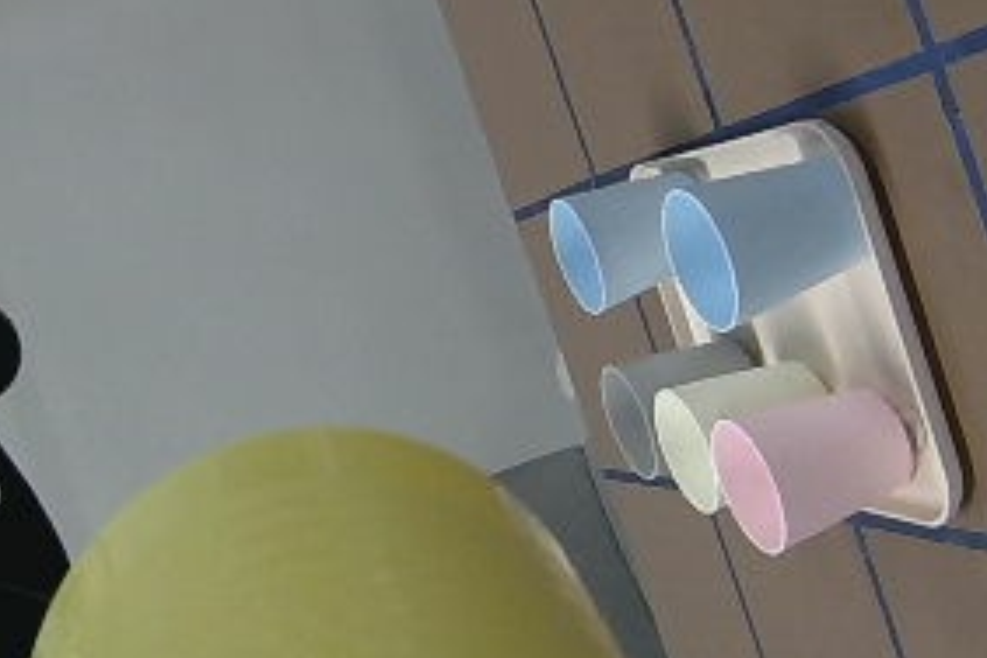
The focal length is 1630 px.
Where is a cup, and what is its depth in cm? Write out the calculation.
Position in the image: (803, 467)
Edge pixels: (724, 499), (897, 413)
Apparent size = √((897 − 724)² + (499 − 413)²) = 193 px
True size ≈ 10.3 cm
Depth = focal length × true size / apparent size = 1630 × 10.3 / 193 = 87.0 cm
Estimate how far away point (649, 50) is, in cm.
101.3
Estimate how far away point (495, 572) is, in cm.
14.9
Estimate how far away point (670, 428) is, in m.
0.969
